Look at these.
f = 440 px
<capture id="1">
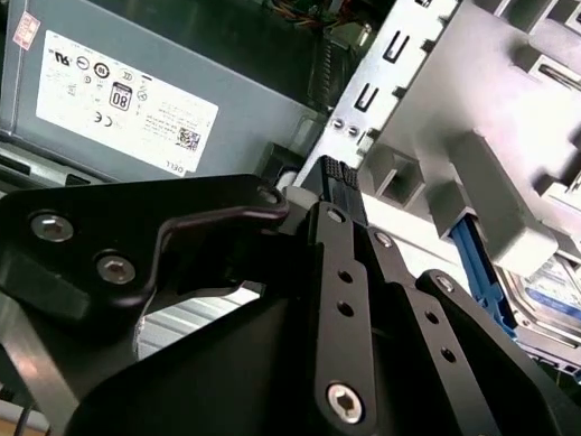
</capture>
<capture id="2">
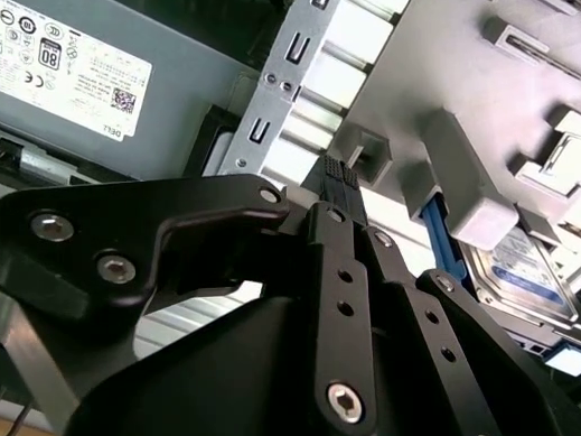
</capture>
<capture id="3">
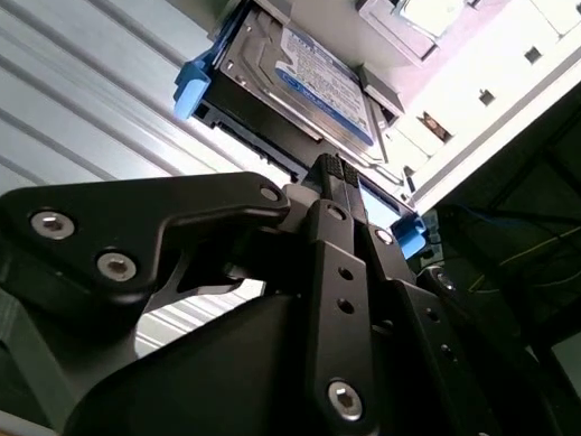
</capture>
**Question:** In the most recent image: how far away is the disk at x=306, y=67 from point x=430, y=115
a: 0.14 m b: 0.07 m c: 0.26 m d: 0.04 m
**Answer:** a

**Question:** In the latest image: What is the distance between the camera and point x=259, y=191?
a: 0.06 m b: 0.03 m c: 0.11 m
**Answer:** c

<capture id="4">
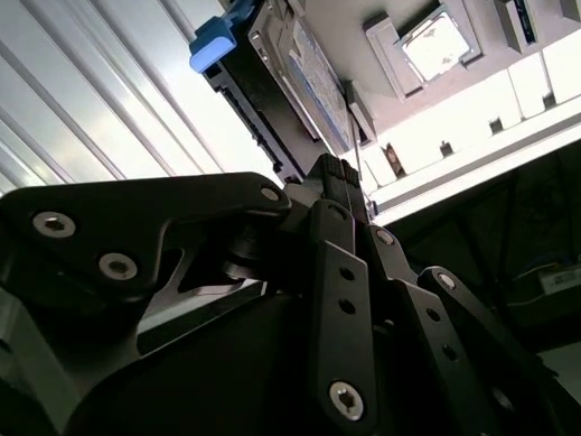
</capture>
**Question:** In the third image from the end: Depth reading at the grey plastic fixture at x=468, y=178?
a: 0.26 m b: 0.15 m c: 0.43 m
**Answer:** a

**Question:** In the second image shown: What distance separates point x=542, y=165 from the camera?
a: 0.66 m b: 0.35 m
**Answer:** b

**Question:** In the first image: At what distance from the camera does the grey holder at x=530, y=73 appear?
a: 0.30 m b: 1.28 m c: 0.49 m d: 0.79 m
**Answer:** a

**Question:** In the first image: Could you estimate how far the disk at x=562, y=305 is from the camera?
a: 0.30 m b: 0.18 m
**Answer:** a

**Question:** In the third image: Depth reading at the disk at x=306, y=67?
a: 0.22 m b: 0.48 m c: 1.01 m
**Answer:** a

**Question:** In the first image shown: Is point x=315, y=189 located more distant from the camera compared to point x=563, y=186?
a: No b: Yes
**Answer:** a

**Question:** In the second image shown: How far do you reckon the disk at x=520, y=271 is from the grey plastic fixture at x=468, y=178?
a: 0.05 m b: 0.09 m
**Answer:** b

